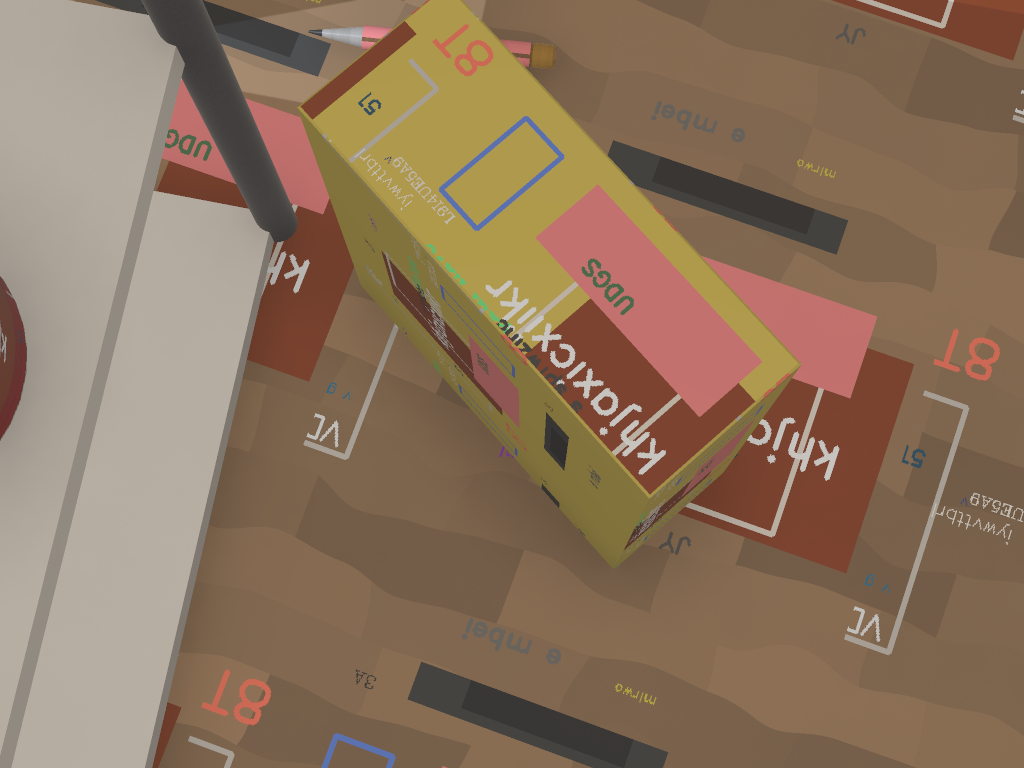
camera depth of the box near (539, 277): 528 millimetres
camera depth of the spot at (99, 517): 717 millimetres
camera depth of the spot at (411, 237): 536 millimetres
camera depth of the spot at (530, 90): 539 millimetres
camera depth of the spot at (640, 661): 718 millimetres
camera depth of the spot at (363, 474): 734 millimetres
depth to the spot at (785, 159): 759 millimetres
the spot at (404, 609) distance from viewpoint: 723 millimetres
